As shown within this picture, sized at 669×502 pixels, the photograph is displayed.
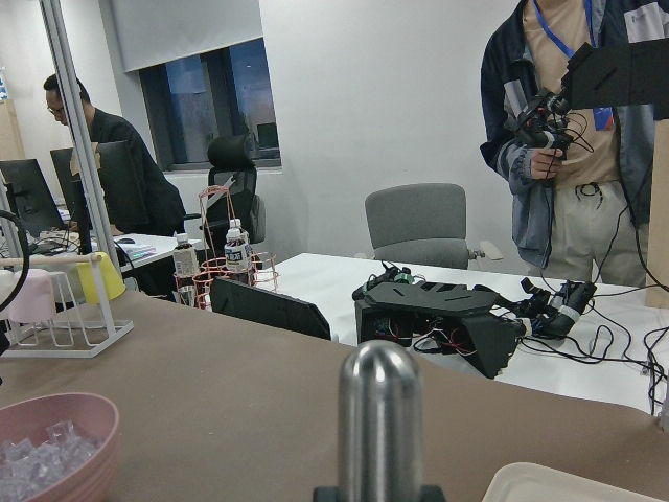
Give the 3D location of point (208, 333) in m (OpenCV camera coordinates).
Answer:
(-0.243, 0.160, 0.922)

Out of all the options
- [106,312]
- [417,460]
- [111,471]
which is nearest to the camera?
[417,460]

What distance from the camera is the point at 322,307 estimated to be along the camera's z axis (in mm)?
1244

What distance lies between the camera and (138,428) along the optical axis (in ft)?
2.127

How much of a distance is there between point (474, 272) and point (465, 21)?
1.490m

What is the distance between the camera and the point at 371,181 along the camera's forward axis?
2.829m

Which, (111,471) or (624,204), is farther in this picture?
(624,204)

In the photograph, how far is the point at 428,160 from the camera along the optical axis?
8.514 ft

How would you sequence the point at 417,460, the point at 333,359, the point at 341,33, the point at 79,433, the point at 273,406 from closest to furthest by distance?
1. the point at 417,460
2. the point at 79,433
3. the point at 273,406
4. the point at 333,359
5. the point at 341,33

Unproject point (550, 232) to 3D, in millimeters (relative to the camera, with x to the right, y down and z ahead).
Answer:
(644, -50, 1452)

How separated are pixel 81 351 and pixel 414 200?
4.945ft

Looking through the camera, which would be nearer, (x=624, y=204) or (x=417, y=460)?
(x=417, y=460)

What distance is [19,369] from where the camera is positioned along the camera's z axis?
85.6 cm

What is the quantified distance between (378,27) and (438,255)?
129.3cm

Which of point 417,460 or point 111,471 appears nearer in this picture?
point 417,460

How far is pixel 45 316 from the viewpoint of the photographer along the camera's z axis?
87.6 cm

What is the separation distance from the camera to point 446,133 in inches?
98.19

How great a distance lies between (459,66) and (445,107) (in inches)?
7.92

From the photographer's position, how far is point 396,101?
2.597 m

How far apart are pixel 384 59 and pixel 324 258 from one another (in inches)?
55.53

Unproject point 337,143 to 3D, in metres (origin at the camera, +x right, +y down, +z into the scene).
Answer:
(0.007, -0.630, 2.883)

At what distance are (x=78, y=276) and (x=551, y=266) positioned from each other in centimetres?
129.4

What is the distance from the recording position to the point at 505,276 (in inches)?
51.25
